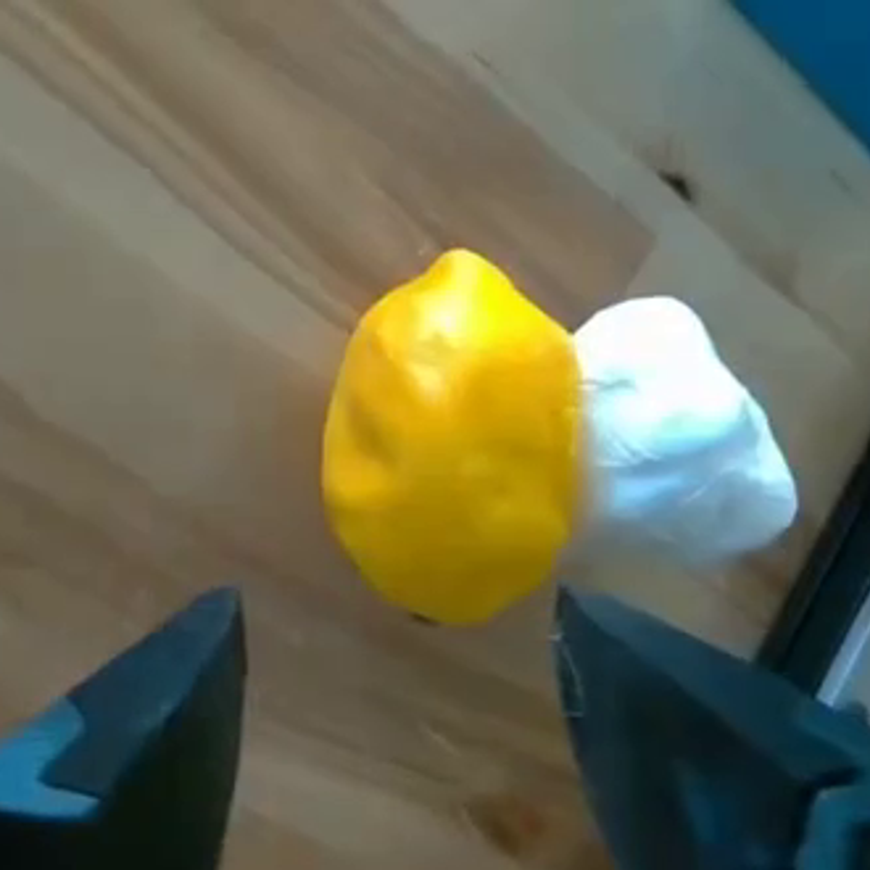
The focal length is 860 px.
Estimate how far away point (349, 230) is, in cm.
19.1
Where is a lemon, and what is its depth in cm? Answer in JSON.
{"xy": [449, 441], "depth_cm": 15.8}
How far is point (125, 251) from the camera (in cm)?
17.6
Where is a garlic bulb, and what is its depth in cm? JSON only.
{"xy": [684, 433], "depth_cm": 17.3}
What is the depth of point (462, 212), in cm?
19.9
